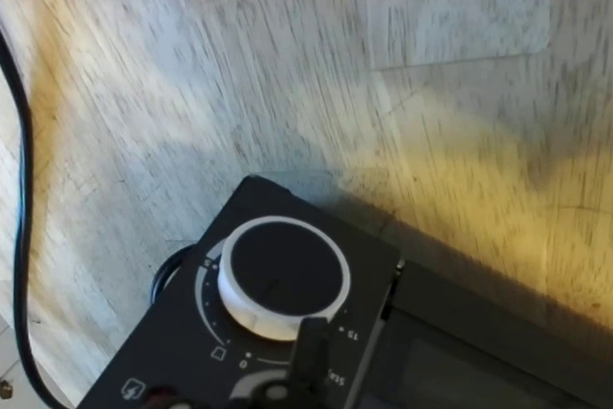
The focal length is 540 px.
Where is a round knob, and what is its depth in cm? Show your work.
Position in the image: (282, 266)
Edge pixels: (224, 306), (334, 243)
Span in the image = √((334 − 224)² + (306 − 243)²) = 127 px
Real span ≈ 4.5 cm
Distance from the camera = focal length × real span / span in the image = 540 × 4.5 / 127 = 19.1 cm
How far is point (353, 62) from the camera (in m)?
0.211
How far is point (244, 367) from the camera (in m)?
0.178
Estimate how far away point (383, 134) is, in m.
0.226
